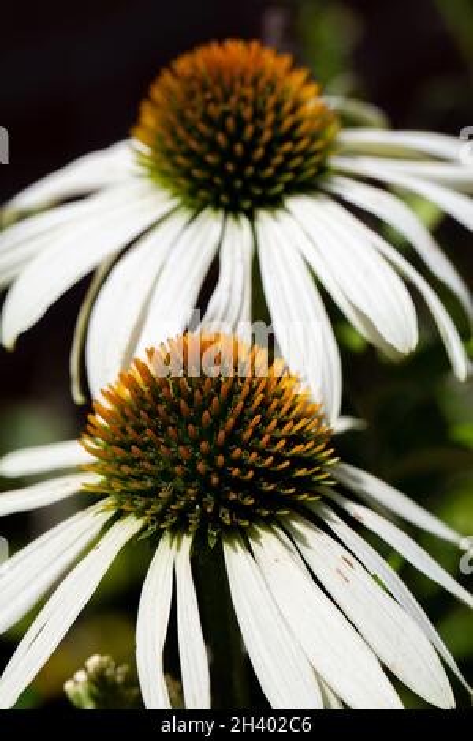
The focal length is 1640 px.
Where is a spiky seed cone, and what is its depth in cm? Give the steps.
Position in the image: (208, 439)
Edges: (85, 435), (328, 442)
Size in pixels = sqrt((328 - 85)**2 + (442 - 435)**2) = 243 px
Physical size ~ 3.5 cm
Depth = focal length * physical size / size in pixels = 1640 * 3.5 / 243 = 23.6 cm
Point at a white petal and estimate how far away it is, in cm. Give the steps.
Position in the image: (298, 314)
Edges: (264, 215), (335, 420)
Size in pixels = sqrt((335 - 264)**2 + (420 - 215)**2) = 217 px
Physical size ~ 3.3 cm
Depth = focal length * physical size / size in pixels = 1640 * 3.3 / 217 = 24.9 cm
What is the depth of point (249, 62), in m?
0.298
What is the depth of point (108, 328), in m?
0.261
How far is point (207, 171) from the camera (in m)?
0.281
